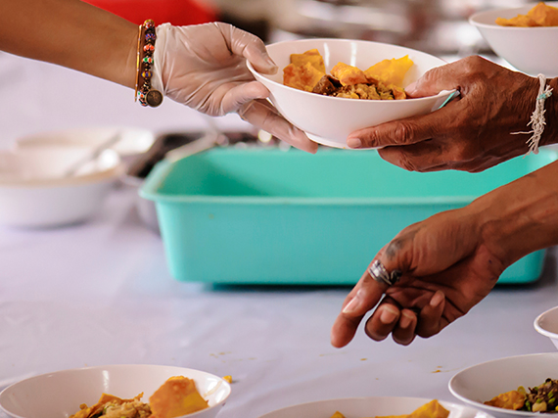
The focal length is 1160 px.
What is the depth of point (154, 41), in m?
1.015
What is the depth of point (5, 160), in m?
1.377
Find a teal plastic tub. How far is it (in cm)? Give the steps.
Location: (304, 212)
Endpoints: (161, 221), (557, 157)
Size in pixels = √((557 - 161)² + (221 - 157)²) = 401 px
Actual size ≈ 38.1 cm
Depth = focal length × actual size / size in pixels = 1160 × 38.1 / 401 = 110.2 cm
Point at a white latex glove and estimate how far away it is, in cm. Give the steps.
Location: (220, 75)
Endpoints: (156, 30), (316, 146)
Size in pixels = √((316 - 156)² + (146 - 30)²) = 198 px
Actual size ≈ 17.4 cm
Depth = focal length × actual size / size in pixels = 1160 × 17.4 / 198 = 101.9 cm
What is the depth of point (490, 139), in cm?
91.0
